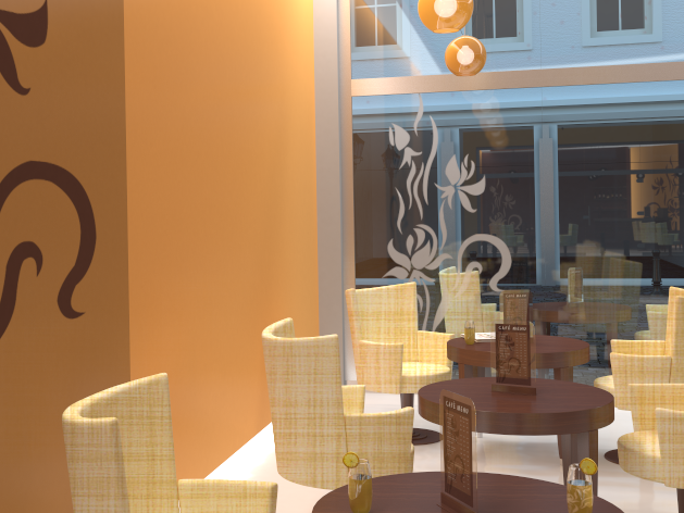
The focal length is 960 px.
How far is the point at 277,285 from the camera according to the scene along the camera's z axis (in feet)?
22.4

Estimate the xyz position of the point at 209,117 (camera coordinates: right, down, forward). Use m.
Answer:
(-0.74, -0.78, 5.33)

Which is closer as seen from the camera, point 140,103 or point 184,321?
point 140,103

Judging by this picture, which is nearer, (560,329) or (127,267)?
(127,267)

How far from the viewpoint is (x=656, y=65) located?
7.67m

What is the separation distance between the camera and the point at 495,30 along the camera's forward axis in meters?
7.88

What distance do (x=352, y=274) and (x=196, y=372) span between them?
324 centimetres

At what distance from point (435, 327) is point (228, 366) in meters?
2.82

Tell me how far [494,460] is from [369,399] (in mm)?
2031

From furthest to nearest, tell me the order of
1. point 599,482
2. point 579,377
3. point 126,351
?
point 579,377, point 599,482, point 126,351

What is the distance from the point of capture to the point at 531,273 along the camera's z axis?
7934mm

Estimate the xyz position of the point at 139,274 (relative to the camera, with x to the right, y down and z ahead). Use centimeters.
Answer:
(-92, 8, 434)

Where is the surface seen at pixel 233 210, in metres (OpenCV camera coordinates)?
(-0.66, -0.28, 5.77)

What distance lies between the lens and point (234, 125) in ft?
19.0

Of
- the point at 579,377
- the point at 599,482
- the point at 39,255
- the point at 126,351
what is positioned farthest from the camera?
the point at 579,377

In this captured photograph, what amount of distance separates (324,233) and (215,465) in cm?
309

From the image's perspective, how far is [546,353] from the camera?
5.81 metres

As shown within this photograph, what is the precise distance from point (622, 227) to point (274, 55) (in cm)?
310

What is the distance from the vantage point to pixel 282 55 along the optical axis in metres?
6.99

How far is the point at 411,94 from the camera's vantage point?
316 inches

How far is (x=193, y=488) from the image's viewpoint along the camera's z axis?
309 centimetres

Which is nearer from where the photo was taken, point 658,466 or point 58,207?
point 58,207

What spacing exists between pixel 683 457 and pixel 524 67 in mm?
4372
